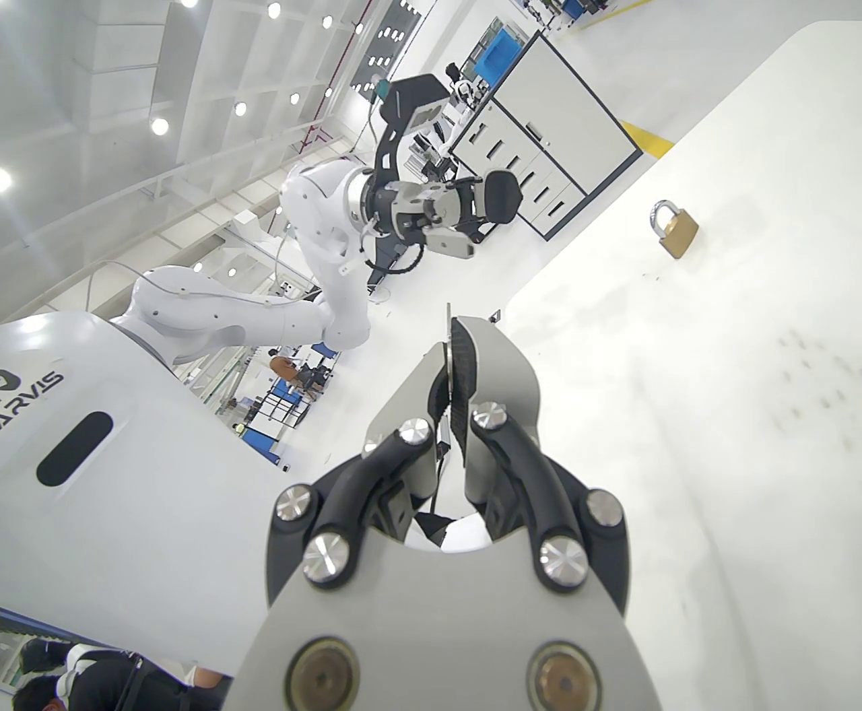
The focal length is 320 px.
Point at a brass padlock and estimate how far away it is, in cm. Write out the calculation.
Pixel: (681, 230)
Opposite edges: (659, 238), (686, 212)
Size in pixels = √((686 - 659)² + (238 - 212)²) = 37 px
Real size ≈ 4.1 cm
Depth = focal length × real size / size in pixels = 320 × 4.1 / 37 = 35.5 cm
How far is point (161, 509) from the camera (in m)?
0.281
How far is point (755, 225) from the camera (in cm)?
29.2
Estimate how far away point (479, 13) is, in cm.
446.0
